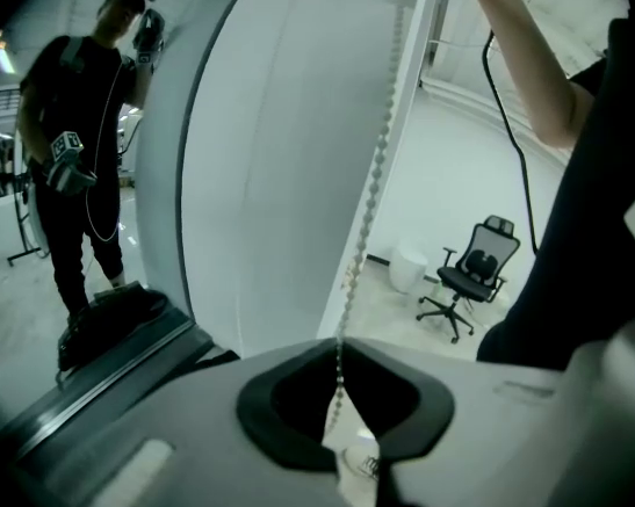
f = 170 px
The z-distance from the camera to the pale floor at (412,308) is 187.1 cm.
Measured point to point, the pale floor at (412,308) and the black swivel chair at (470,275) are 78.1 cm apart.
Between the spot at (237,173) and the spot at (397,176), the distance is 232.4 cm.
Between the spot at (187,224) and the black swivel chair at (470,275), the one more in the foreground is the spot at (187,224).
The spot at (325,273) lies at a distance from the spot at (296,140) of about 16.7 cm.
